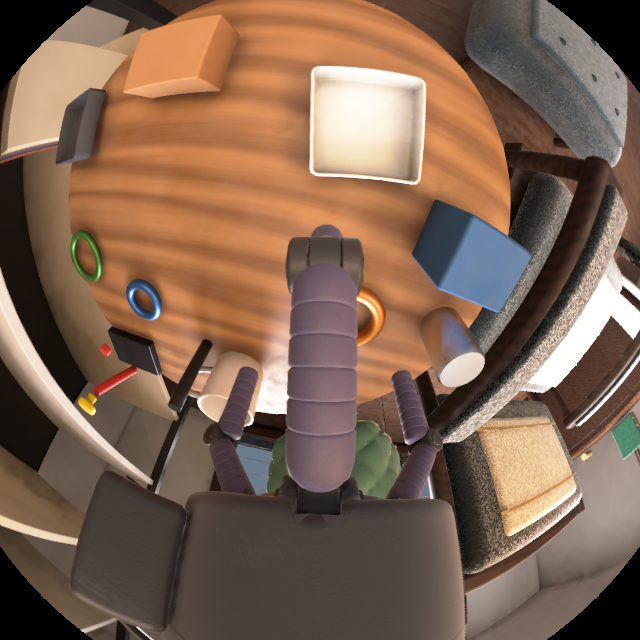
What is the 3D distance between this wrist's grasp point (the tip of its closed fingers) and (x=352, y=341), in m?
0.089

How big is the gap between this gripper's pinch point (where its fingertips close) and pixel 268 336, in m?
0.226

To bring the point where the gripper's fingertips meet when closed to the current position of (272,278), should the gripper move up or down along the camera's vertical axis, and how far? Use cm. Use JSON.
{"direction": "up", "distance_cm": 6.3}

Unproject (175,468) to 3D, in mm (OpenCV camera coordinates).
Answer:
(-1302, 1338, 1552)

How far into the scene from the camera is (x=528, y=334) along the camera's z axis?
32.1 centimetres

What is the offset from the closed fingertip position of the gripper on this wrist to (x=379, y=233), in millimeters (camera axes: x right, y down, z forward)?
(64, -109, 115)

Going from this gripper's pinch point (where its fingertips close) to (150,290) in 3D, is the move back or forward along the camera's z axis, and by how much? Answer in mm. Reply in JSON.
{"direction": "forward", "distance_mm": 155}

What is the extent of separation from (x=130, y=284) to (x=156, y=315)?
0.067m

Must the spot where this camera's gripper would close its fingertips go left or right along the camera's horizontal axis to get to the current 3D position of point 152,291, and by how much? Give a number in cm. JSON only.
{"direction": "left", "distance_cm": 25.3}

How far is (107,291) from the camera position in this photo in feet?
0.999

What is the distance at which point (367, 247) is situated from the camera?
0.258 meters

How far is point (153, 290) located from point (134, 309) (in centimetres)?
6.5

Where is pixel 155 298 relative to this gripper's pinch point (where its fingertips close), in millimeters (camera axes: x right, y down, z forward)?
(-250, -44, 163)

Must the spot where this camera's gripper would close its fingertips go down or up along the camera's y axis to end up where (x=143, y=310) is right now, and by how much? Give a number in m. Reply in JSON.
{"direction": "up", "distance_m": 0.027}

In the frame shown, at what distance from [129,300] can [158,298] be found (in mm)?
65

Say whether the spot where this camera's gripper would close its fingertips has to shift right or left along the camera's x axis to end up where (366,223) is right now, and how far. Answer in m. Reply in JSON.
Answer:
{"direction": "right", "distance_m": 0.048}

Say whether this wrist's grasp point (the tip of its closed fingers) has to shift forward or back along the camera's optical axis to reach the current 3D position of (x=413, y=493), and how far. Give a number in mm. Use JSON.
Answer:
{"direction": "back", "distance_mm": 59}

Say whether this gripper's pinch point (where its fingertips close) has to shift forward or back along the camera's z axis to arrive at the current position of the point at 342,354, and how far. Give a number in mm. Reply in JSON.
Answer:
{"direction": "back", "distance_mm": 91}

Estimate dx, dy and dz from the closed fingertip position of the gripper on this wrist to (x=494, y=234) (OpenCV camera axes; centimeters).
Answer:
(14.6, -8.5, 2.2)

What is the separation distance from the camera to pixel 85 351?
0.788 meters
